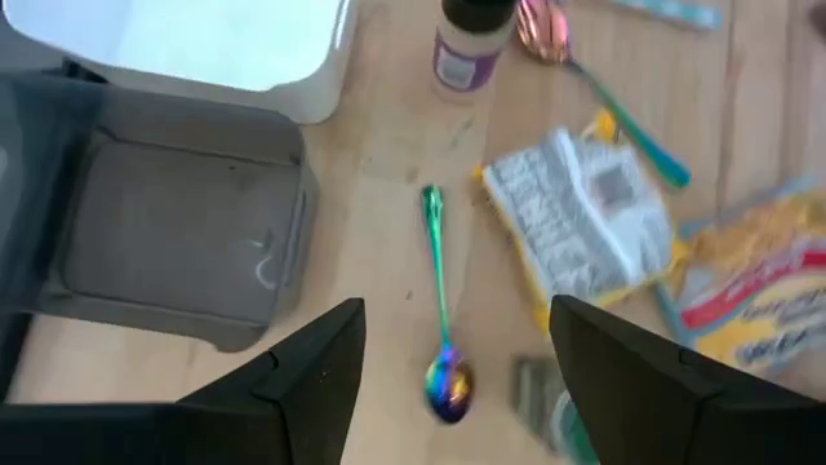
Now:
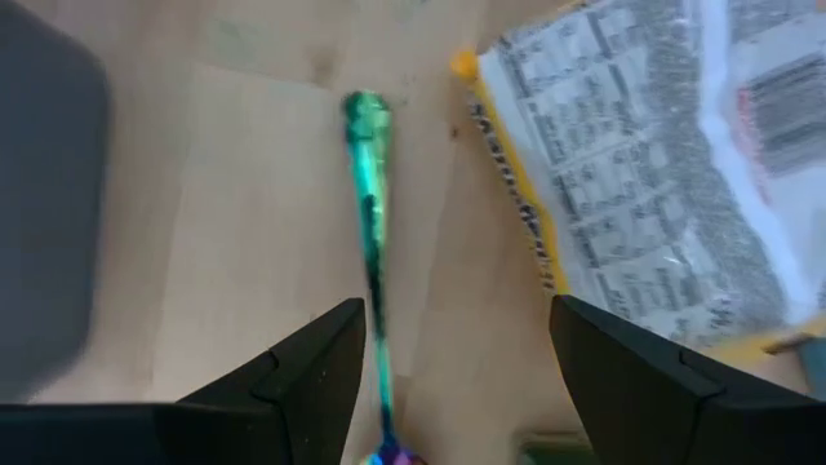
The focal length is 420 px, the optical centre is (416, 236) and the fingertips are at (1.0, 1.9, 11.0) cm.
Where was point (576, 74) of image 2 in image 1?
[520, 175]
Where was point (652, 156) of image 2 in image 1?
[554, 205]
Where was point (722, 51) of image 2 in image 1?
[577, 166]
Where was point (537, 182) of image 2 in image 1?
[510, 218]
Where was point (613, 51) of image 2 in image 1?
[534, 166]
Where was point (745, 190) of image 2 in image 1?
[597, 219]
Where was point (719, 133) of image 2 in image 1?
[582, 195]
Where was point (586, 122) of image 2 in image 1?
[526, 193]
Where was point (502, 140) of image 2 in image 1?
[495, 202]
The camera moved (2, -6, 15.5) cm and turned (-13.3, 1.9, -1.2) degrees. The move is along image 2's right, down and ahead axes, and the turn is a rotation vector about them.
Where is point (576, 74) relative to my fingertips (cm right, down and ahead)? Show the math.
In image 1: (520, 175)
Lens distortion: small
Corrected for the turn = (520, 175) rotated by (13.3, -1.9, 1.2) degrees = (514, 73)
Parallax in x = 514 - 576 = -62 px
Pixels from centre = 514 - 416 = 98 px
Depth = (focal length · move right - pixels from centre · move ahead) / parallax = (420 · 2 - 98 · 15.5) / (-62) = (840 - 1519) / (-62) = -679 / (-62) = 11.0 cm
Right of the camera = (x - centre x) · depth / focal length = (576 - 416) · 11.0 / 420 = 4.2 cm
Down from the camera = (y - centre y) · depth / focal length = (74 - 236) · 11.0 / 420 = -4.2 cm
From the fingertips = (right, down, depth) - fingertips = (4.2, -4.2, 11.0) - (1.0, 1.9, 11.0) = (3.2, -6.1, 0.0) cm
Between the fingers? no
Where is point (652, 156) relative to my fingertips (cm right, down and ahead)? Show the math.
In image 1: (554, 205)
Lens distortion: small
Corrected for the turn = (554, 205) rotated by (13.3, -1.9, 1.2) degrees = (546, 107)
Parallax in x = 546 - 652 = -106 px
Pixels from centre = 546 - 416 = 130 px
Depth = (focal length · move right - pixels from centre · move ahead) / parallax = (420 · 2 - 130 · 15.5) / (-106) = (840 - 2015) / (-106) = -1175 / (-106) = 11.1 cm
Right of the camera = (x - centre x) · depth / focal length = (652 - 416) · 11.1 / 420 = 6.2 cm
Down from the camera = (y - centre y) · depth / focal length = (156 - 236) · 11.1 / 420 = -2.1 cm
From the fingertips = (right, down, depth) - fingertips = (6.2, -2.1, 11.1) - (1.0, 1.9, 11.0) = (5.2, -4.0, 0.1) cm
Between the fingers? no
